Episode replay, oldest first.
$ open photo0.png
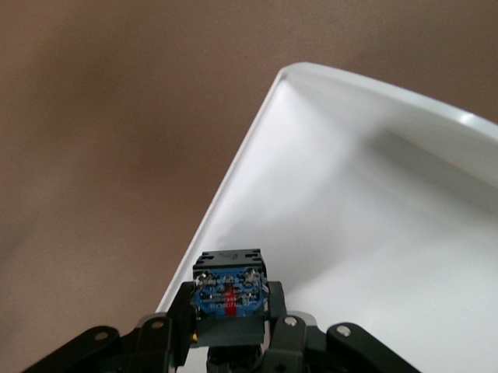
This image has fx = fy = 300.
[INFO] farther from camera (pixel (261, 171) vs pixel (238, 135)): Pixel (238, 135).
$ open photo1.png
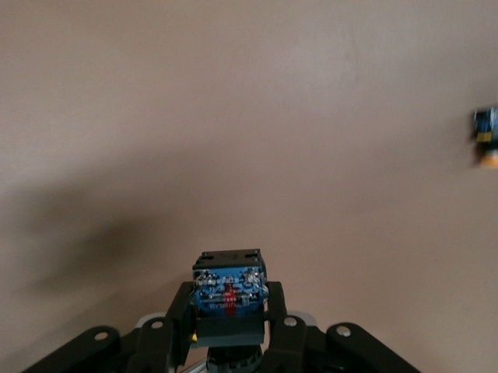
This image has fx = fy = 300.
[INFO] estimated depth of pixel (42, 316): 44.8 centimeters.
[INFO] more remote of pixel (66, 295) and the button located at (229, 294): Pixel (66, 295).
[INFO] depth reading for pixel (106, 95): 37.8 centimeters.
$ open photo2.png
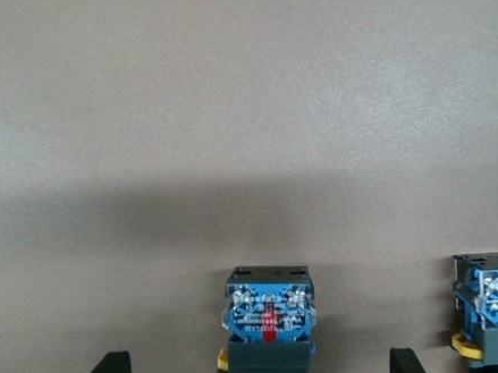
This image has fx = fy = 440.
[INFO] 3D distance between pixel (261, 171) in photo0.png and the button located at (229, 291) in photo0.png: 6.5 centimeters.
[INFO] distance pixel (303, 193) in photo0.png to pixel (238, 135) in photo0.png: 16.1 centimeters.
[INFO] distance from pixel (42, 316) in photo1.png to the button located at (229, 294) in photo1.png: 44.7 centimeters.
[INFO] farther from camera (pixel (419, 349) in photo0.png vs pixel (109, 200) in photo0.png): Pixel (109, 200) in photo0.png.
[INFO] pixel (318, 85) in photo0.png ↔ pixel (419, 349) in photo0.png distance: 15.2 centimeters.
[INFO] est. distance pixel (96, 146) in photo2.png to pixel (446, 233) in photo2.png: 15.4 centimeters.
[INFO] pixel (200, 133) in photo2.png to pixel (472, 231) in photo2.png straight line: 12.4 centimeters.
